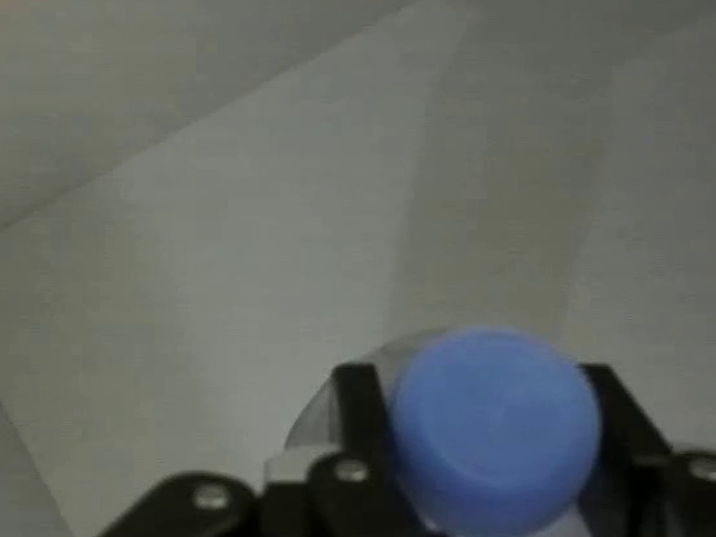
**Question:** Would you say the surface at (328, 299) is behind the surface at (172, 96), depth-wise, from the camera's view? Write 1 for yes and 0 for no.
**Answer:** 1

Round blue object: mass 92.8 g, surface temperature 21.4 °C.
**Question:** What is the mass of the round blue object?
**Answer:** 92.8 g

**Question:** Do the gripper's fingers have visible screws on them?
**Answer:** Yes, there are shiny metal screws on the dark parts of the gripper.

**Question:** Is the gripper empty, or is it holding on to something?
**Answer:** It appears to be holding something, with its dark fingers on either side of a round blue object.

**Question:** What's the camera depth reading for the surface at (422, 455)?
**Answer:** About 146 millimetres.

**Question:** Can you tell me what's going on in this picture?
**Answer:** A black gripper at the bottom of the view has its fingers around an object with a round blue top. Behind it is a plain, pale greyish surface with soft bands of light and shadow. The picture is a bit blurry and dimly lit.

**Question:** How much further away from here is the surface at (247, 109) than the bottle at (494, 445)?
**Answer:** by 325 millimetres

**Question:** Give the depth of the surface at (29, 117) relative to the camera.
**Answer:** Close to 314 millimetres.

